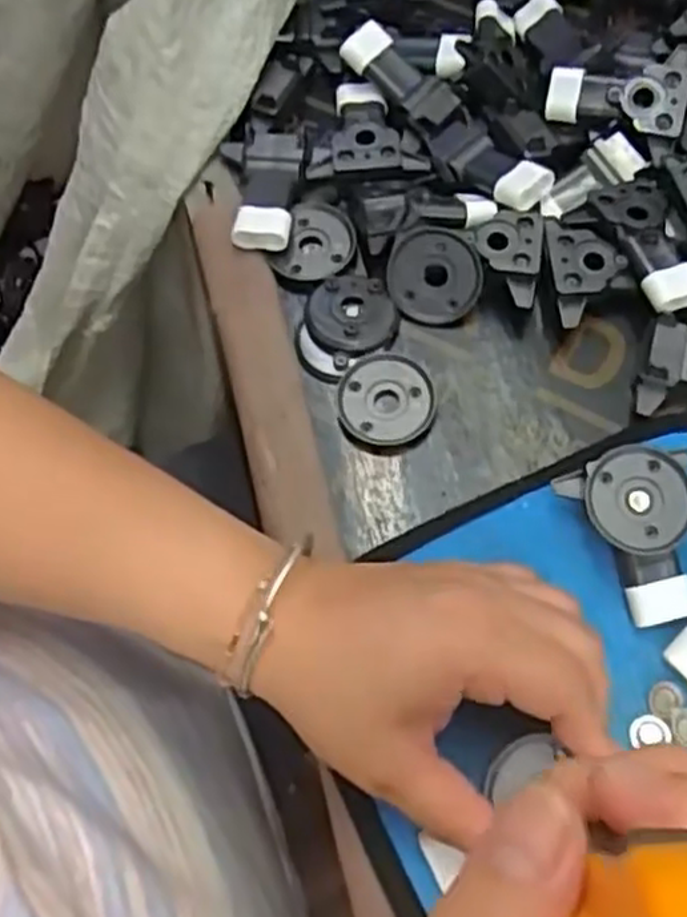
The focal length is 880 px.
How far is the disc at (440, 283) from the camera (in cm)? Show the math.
Endpoints: (436, 227), (436, 327)
Actual size ≈ 4.5 cm
Apparent size = 327 - 227 = 100 px
Distance from the camera = focal length × actual size / apparent size = 880 × 4.5 / 100 = 39.6 cm
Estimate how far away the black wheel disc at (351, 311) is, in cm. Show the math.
Endpoints: (303, 318), (399, 318)
Actual size ≈ 4.3 cm
Apparent size = 399 - 303 = 96 px
Distance from the camera = focal length × actual size / apparent size = 880 × 4.3 / 96 = 39.4 cm
